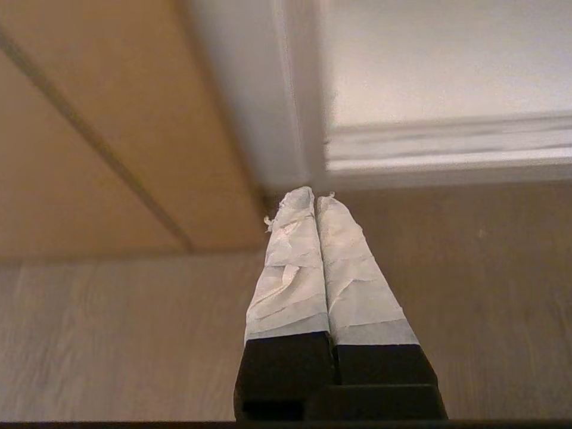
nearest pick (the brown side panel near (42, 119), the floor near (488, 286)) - the brown side panel
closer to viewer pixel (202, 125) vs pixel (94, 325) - pixel (202, 125)
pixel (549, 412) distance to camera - 588 mm
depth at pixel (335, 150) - 797 mm
